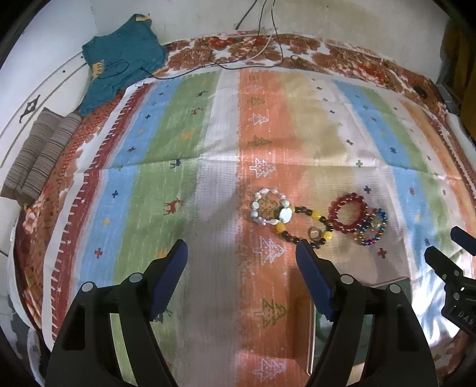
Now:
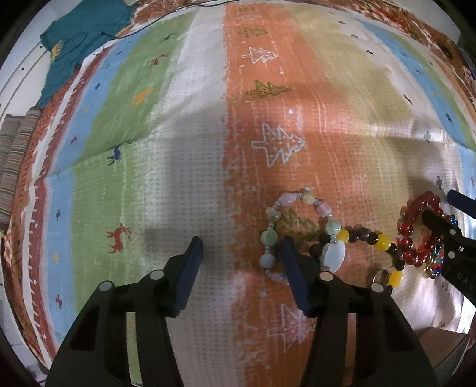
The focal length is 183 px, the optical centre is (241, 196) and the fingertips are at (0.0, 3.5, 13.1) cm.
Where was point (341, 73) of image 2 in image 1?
[304, 130]
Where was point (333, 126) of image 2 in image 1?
[291, 161]
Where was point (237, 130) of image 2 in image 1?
[243, 160]
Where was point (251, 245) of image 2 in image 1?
[246, 208]
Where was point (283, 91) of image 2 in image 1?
[267, 143]
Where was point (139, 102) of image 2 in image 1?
[186, 138]
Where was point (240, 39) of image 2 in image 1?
[247, 106]
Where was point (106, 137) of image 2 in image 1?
[164, 154]
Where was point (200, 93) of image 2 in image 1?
[224, 139]
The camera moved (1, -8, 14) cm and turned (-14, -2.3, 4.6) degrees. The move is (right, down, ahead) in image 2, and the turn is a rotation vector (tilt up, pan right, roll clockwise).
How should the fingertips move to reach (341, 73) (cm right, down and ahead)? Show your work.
Match in image 1: (304, 130)
Lens distortion: too large to triangulate
Depth ≈ 15.4 cm
Right of the camera ≈ 11.8 cm
Down from the camera ≈ -14.4 cm
Offset = (right, down, depth) - fingertips = (11.8, -14.4, 15.4) - (0.0, 3.5, 13.1) = (11.8, -17.9, 2.3) cm
Between the fingers? no
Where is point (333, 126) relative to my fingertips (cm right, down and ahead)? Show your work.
Match in image 1: (291, 161)
Lens distortion: too large to triangulate
Depth ≈ 13.7 cm
Right of the camera ≈ 8.1 cm
Down from the camera ≈ -6.1 cm
Offset = (right, down, depth) - fingertips = (8.1, -6.1, 13.7) - (0.0, 3.5, 13.1) = (8.1, -9.6, 0.6) cm
Between the fingers? no
